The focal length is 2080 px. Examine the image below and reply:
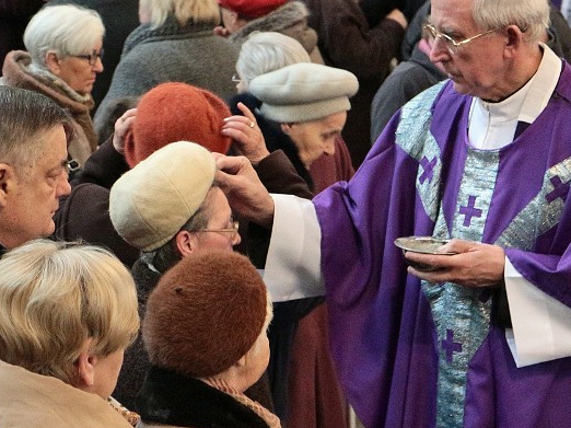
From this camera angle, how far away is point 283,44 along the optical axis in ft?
26.3

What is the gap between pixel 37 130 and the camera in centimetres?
484

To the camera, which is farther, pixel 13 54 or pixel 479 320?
pixel 13 54

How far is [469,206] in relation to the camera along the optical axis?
5866 millimetres

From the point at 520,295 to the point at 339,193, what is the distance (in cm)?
88

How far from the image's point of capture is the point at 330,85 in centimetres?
754

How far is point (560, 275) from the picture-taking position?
18.0 ft

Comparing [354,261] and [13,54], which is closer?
[354,261]

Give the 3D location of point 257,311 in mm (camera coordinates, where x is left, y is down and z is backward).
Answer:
(59, 206, -4423)

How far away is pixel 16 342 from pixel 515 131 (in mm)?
2319

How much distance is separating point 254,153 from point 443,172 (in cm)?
70

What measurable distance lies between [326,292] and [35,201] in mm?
1513

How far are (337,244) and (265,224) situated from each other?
0.72ft

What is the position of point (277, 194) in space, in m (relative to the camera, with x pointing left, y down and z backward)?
(0.02, -0.06, -6.23)

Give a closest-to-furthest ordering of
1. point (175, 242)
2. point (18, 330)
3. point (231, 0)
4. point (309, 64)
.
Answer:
point (18, 330) → point (175, 242) → point (309, 64) → point (231, 0)

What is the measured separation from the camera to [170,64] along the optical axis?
8948 mm

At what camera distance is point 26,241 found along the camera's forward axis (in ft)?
15.9

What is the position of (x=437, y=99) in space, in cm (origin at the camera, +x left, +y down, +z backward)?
(-45, -34, -625)

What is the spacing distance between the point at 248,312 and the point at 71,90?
14.1 ft

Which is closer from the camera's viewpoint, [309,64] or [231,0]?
[309,64]

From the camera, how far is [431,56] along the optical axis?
568 cm

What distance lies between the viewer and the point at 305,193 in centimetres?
658

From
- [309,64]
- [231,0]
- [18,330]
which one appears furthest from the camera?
[231,0]
